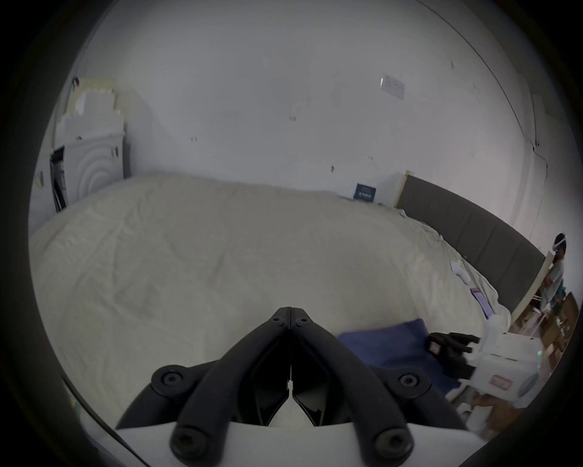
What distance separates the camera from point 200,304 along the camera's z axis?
25.4cm

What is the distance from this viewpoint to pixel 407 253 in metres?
0.554

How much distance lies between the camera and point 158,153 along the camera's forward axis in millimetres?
921

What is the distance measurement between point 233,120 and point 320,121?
1.833 feet

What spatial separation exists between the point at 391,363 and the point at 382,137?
4.365ft

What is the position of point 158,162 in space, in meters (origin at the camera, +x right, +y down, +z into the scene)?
(-0.989, -0.533, 0.952)

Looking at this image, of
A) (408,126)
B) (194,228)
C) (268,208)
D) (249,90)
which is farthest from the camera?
(408,126)

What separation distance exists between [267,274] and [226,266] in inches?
3.59

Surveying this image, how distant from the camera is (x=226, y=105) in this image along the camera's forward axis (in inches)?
33.43

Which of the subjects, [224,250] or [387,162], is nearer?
[224,250]

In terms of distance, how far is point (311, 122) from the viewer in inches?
37.73

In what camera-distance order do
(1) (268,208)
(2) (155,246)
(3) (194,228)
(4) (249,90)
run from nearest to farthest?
1. (2) (155,246)
2. (3) (194,228)
3. (1) (268,208)
4. (4) (249,90)

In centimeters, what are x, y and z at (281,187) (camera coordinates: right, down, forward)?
(-6.9, -29.2, 105.4)

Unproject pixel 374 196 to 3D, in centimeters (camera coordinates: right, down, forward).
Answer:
(65.3, -29.4, 124.3)

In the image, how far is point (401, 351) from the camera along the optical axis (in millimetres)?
222

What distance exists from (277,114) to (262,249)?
3.062 ft

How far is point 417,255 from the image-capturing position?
21.73 inches

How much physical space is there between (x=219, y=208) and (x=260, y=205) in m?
0.171

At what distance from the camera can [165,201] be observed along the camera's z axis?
1.836 ft

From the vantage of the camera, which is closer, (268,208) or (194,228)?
(194,228)

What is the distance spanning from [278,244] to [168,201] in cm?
48.9

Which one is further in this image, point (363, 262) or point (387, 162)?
point (387, 162)

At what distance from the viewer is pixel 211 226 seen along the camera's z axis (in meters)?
0.470
